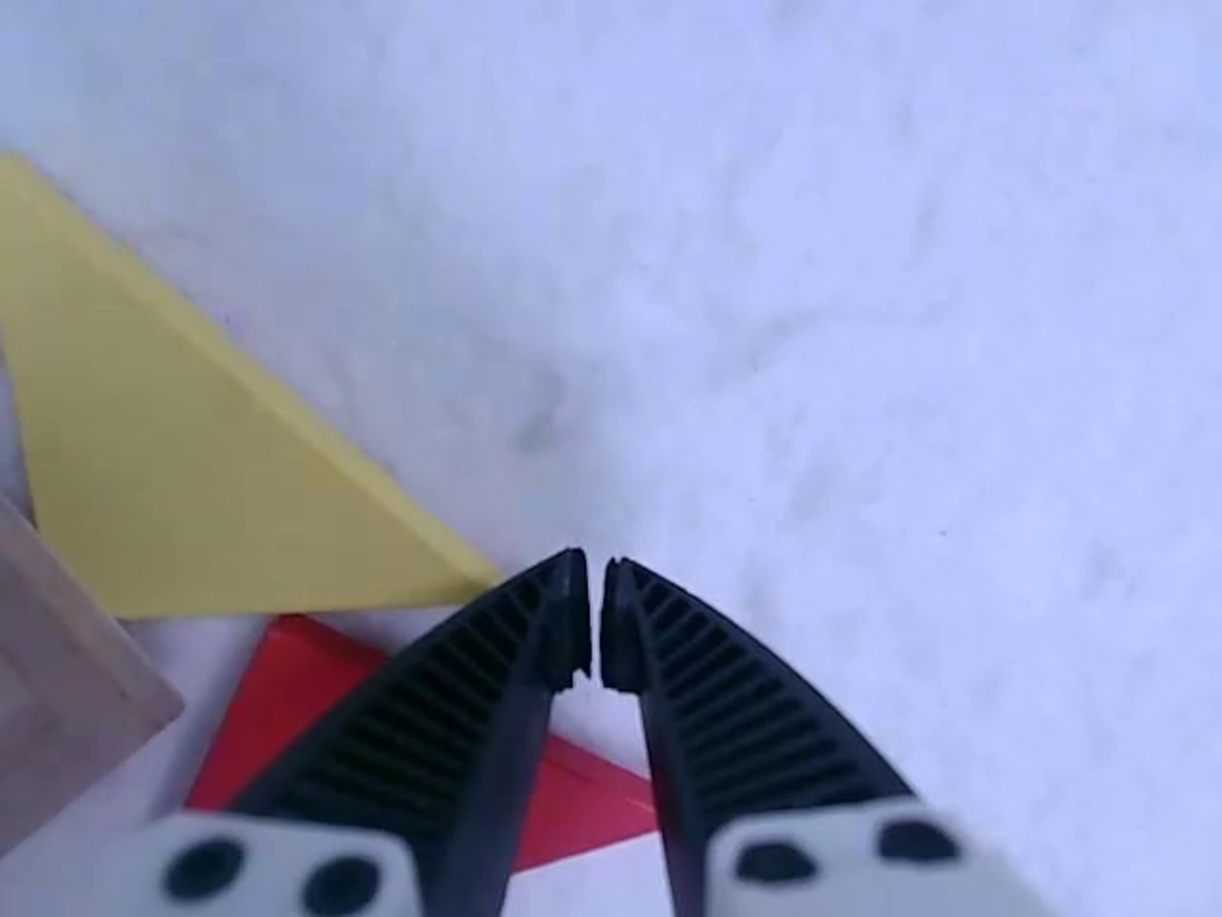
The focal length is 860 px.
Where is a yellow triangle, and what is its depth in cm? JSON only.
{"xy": [172, 461], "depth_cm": 12.6}
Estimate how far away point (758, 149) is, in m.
0.13
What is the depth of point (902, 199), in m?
0.13
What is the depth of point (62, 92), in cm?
12.5
